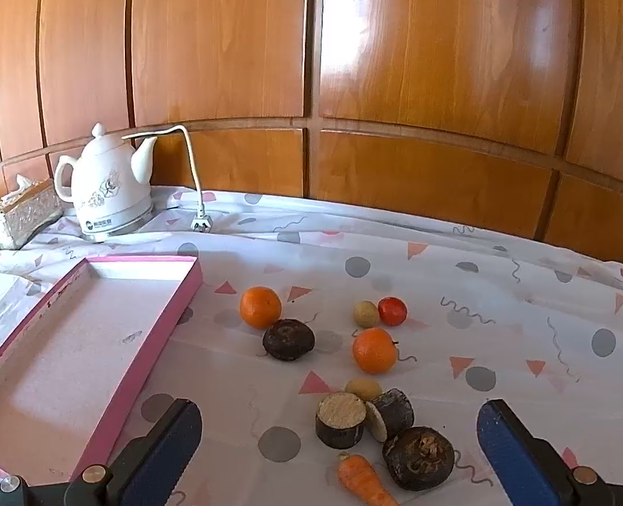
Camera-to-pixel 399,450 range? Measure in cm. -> 19
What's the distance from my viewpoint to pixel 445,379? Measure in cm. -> 27
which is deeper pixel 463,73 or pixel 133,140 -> pixel 133,140
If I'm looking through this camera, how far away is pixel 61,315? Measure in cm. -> 34
